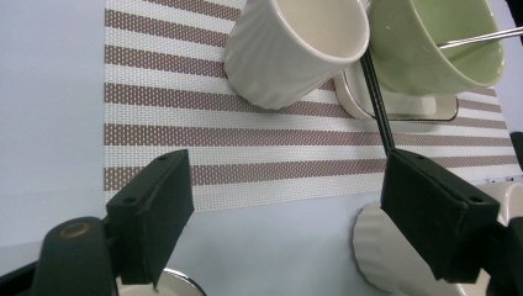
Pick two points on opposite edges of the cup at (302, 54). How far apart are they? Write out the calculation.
Actual span ≈ 7.9 cm
Opposite edges: (223, 54), (362, 54)
Span in pixels = 362 - 223 = 139 px
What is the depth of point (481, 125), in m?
0.319
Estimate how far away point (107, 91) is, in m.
0.139
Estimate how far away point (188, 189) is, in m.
0.092
